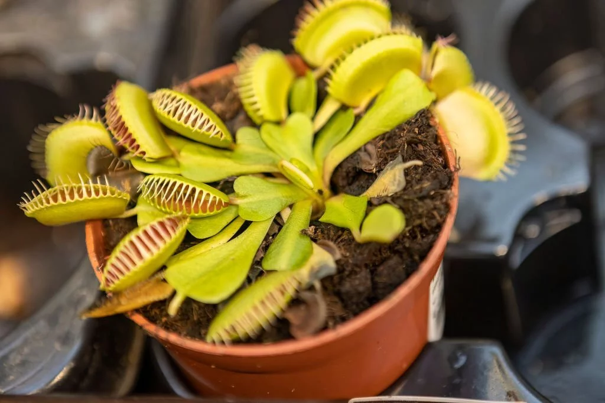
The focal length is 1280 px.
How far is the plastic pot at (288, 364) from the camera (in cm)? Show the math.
Edge pixels: (94, 274), (455, 166)
Real size ≈ 8.4 cm
Apparent size = sqrt((455 - 94)^2 + (274 - 166)^2) = 377 px
Distance from the camera = focal length * real size / apparent size = 1280 * 8.4 / 377 = 28.5 cm
